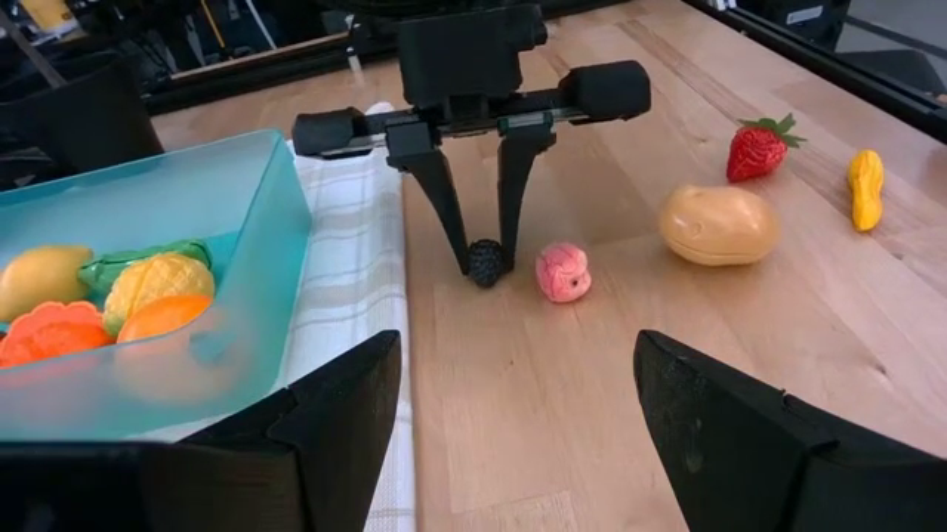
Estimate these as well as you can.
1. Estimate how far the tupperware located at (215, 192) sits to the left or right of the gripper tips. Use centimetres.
20 centimetres left.
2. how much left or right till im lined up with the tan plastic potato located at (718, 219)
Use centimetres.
11 centimetres right.
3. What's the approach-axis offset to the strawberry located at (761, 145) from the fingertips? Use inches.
Approximately 8 inches.
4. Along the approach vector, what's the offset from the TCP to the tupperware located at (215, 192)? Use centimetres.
Approximately 24 centimetres.
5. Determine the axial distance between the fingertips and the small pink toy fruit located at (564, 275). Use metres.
Approximately 0.13 metres.
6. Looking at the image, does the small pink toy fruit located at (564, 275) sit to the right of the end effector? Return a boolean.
True
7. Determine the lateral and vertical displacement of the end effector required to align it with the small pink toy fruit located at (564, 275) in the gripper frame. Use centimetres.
3 centimetres right, then 3 centimetres down.
